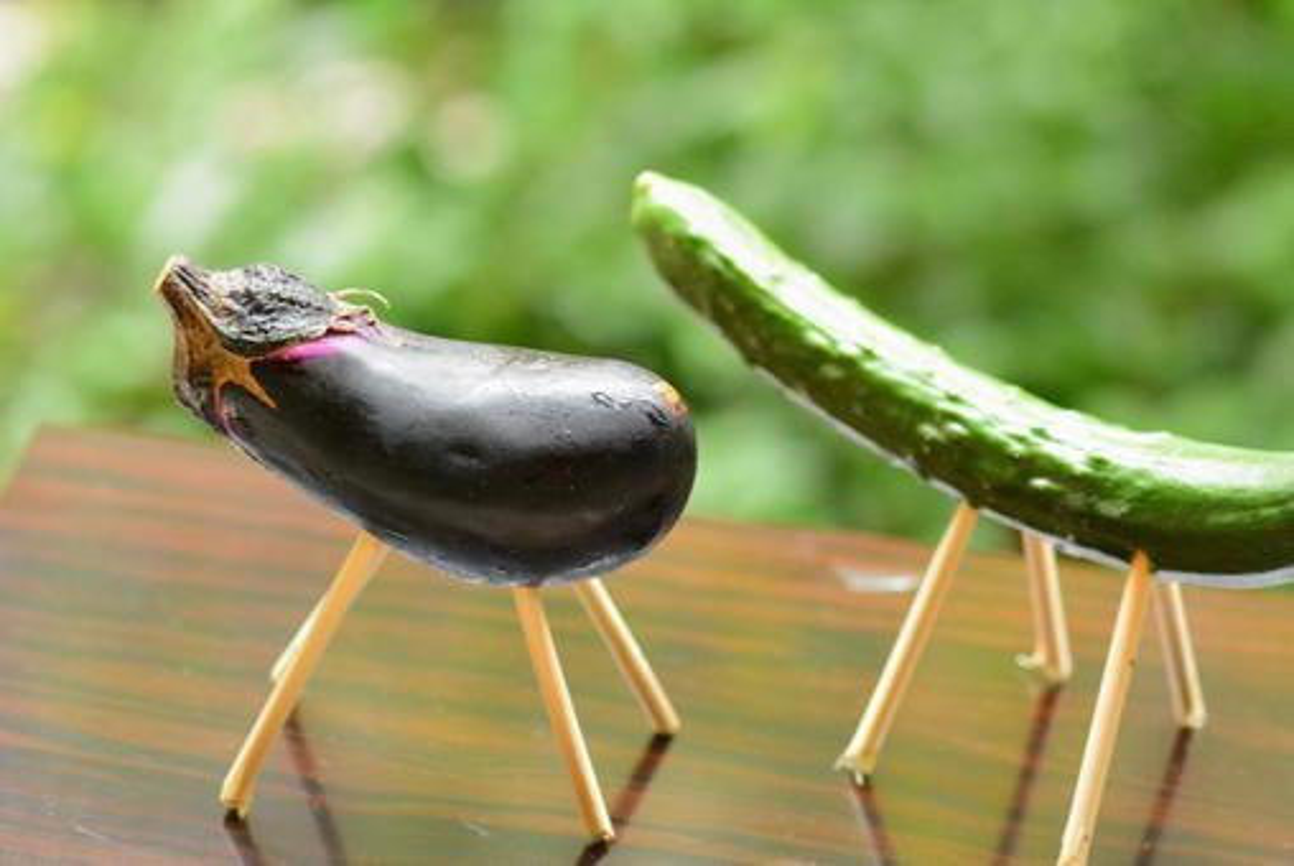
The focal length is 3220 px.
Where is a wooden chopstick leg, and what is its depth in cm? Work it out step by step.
Position in the image: (299, 671)
Edge pixels: (225, 806), (373, 538)
Apparent size = √((373 - 225)² + (806 - 538)²) = 306 px
True size ≈ 6.8 cm
Depth = focal length × true size / apparent size = 3220 × 6.8 / 306 = 71.6 cm
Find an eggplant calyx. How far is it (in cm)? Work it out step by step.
Position in the image: (202, 345)
Edge pixels: (171, 258), (222, 426)
Apparent size = √((222 - 171)² + (426 - 258)²) = 176 px
True size ≈ 3.7 cm
Depth = focal length × true size / apparent size = 3220 × 3.7 / 176 = 67.7 cm
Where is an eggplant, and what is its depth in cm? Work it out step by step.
Position in the image: (431, 426)
Edge pixels: (177, 334), (676, 513)
Apparent size = √((676 - 177)² + (513 - 334)²) = 530 px
True size ≈ 11.2 cm
Depth = focal length × true size / apparent size = 3220 × 11.2 / 530 = 68.0 cm
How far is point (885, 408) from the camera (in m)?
0.734
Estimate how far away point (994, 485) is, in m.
0.716
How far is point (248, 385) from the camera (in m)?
0.683
